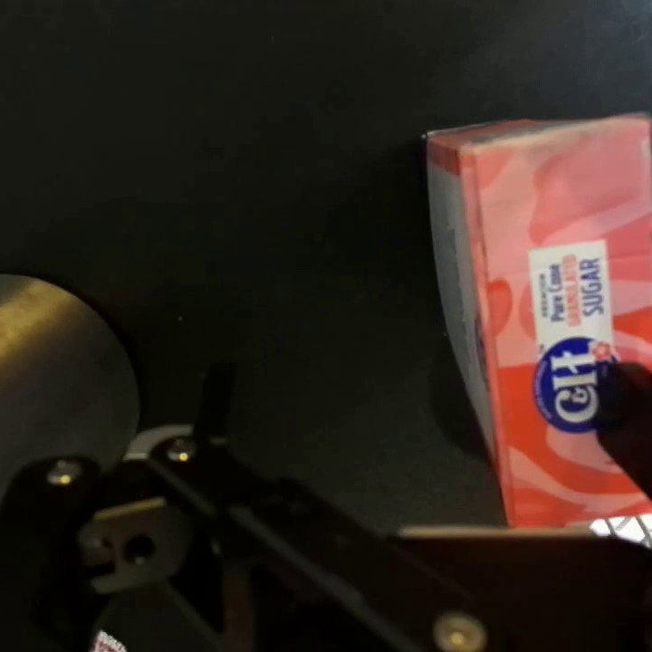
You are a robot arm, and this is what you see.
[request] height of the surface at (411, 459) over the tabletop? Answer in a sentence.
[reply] Its height is 0.0 cm.
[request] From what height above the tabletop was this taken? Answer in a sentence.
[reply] It's 32.0 cm up.
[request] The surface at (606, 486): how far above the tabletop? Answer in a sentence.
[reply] Its height is 16.2 cm.
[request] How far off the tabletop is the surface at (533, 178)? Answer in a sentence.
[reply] It's 16.0 cm up.
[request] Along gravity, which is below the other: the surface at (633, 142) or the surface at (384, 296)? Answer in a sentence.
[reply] It's the surface at (384, 296).
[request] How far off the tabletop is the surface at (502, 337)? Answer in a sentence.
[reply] It's 16.0 cm up.
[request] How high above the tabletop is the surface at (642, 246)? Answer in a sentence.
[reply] It's 16.1 cm up.
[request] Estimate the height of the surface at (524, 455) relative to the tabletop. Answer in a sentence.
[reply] Its height is 16.1 cm.
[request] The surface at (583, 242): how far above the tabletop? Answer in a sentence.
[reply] Its height is 16.1 cm.
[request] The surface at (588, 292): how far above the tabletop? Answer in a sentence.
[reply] It's 16.1 cm up.
